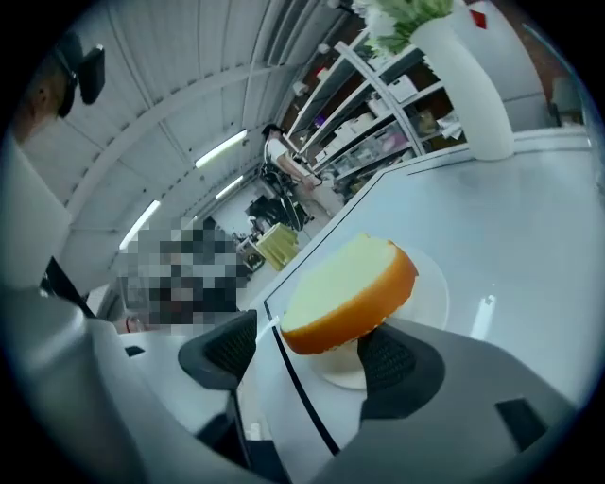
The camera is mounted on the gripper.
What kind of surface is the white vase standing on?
A white tabletop
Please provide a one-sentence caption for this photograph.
A robotic gripper handles a piece of bread above a white table in an indoor workspace.
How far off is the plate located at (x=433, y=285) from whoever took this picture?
The camera is 0.10 metres from the plate located at (x=433, y=285).
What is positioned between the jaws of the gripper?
A slice of bread
